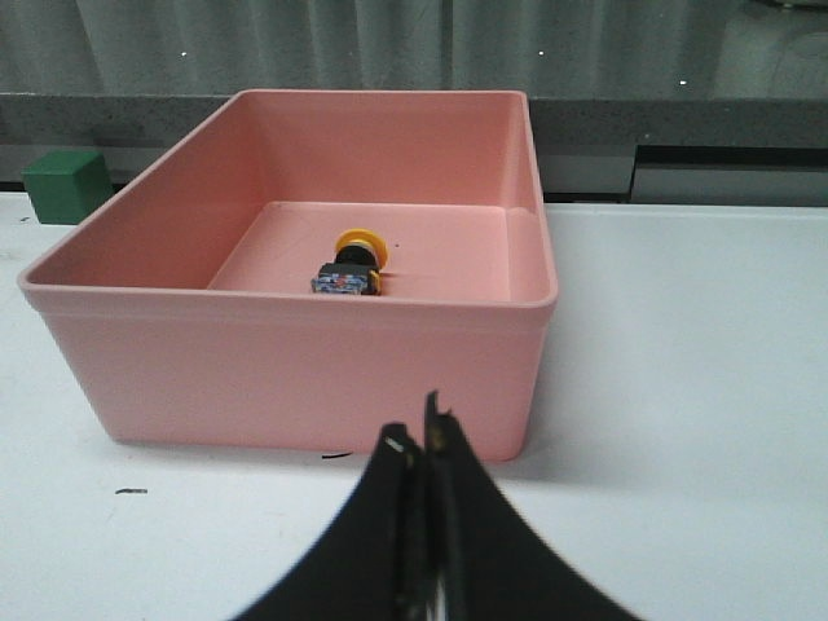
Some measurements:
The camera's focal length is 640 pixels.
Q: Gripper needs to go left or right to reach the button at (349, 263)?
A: left
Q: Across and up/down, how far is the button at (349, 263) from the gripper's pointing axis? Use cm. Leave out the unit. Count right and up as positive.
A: (-4.6, -6.1)
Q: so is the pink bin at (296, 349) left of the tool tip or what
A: yes
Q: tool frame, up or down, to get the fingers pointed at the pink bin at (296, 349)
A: down
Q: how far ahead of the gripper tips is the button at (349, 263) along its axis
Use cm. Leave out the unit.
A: 31.6
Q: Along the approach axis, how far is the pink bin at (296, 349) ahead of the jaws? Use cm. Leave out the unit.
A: 15.7
